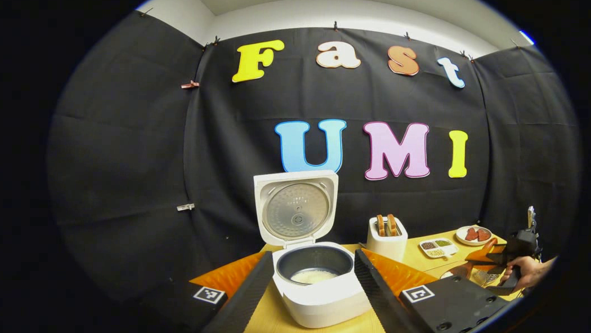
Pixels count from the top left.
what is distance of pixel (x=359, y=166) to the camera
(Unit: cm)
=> 78.6 cm.
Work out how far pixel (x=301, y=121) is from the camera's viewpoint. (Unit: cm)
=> 80.5 cm.
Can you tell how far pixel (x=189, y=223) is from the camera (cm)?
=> 78.6 cm.
